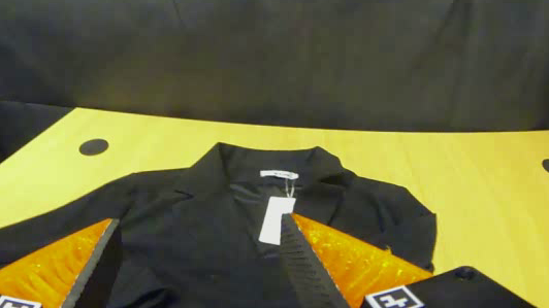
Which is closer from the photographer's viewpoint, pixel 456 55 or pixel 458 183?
pixel 458 183

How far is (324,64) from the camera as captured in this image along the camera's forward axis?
0.613m

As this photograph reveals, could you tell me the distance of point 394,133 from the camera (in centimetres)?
62.7

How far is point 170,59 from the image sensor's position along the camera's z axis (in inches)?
24.18

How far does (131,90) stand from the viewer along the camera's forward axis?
0.651m

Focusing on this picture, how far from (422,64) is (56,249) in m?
0.663

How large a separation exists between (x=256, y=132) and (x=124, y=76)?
1.002 ft

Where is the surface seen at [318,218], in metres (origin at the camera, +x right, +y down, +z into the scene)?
(0.058, 0.092, 0.421)

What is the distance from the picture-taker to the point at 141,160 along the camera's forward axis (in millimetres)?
512

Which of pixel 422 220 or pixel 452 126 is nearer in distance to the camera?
pixel 422 220

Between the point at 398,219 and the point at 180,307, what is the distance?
0.929ft

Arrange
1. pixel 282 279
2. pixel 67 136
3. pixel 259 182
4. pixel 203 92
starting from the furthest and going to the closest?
pixel 203 92
pixel 67 136
pixel 259 182
pixel 282 279

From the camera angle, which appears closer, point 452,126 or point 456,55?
point 456,55

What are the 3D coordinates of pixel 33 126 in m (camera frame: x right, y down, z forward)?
(-0.609, -0.066, 0.709)

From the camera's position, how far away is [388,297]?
8.6cm

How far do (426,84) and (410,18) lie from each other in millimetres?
151

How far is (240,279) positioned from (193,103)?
447mm

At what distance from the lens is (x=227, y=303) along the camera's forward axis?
304 mm

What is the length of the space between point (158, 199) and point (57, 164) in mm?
211

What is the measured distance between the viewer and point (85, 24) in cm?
56.7

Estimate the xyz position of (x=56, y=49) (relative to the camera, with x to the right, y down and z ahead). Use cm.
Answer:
(-46.9, -25.4, 59.7)

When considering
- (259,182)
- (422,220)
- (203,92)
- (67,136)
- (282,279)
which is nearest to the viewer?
(282,279)

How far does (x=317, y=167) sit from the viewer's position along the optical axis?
0.499m
